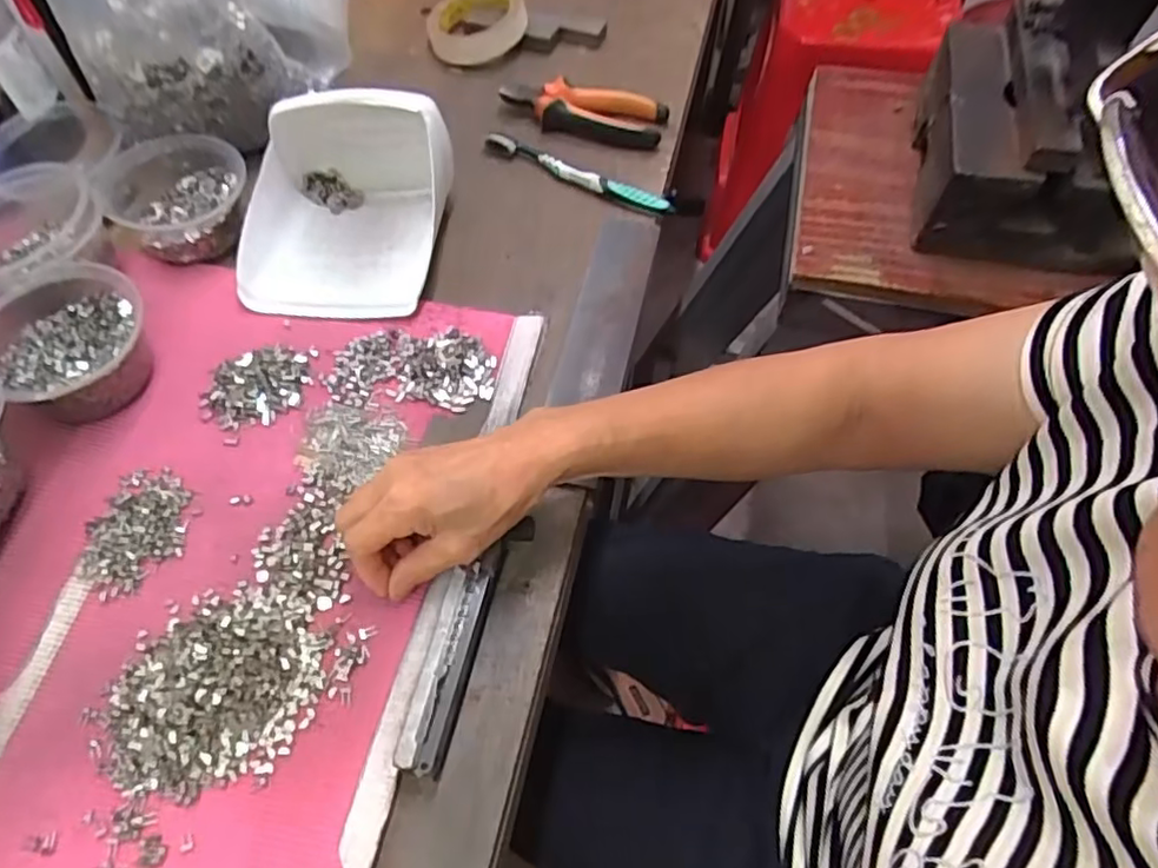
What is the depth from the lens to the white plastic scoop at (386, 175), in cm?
56.0
